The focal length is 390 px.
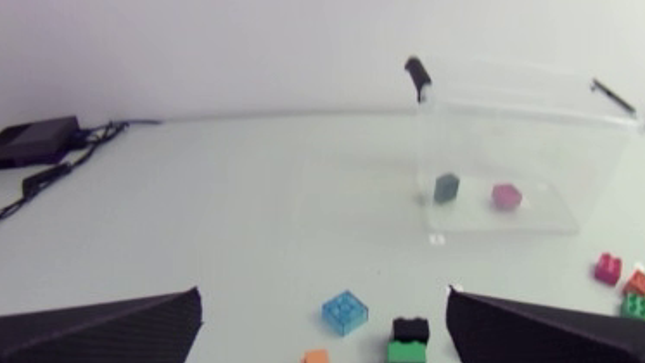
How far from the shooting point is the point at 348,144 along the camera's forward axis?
67.0cm

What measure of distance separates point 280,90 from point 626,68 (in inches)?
32.28

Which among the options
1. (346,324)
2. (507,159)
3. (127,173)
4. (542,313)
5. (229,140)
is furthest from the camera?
(229,140)

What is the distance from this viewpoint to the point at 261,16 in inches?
26.62

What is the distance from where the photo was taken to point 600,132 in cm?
35.5

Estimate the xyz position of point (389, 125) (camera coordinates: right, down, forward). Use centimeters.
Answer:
(12.8, -10.8, 73.4)

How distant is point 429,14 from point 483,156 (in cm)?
40.3

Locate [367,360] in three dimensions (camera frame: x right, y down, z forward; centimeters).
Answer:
(4.0, 15.9, 32.2)

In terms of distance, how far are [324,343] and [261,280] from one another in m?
0.10

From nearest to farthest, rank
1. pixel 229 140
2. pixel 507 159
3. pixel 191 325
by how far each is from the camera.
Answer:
pixel 191 325 < pixel 507 159 < pixel 229 140

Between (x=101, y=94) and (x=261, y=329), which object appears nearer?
(x=261, y=329)

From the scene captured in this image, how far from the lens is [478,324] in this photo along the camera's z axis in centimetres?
8.6

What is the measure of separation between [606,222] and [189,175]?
647mm

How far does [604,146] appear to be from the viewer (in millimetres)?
366

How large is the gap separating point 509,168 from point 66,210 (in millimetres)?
628

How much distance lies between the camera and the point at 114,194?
1.834ft

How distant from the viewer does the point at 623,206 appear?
49.9 cm

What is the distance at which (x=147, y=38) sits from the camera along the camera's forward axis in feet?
2.24

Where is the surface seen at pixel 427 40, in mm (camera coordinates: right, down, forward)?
(202, -273, 704)

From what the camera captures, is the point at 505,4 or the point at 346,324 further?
the point at 505,4

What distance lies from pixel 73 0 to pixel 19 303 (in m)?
0.60

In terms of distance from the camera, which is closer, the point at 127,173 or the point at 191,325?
the point at 191,325

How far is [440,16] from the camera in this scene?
67.8cm
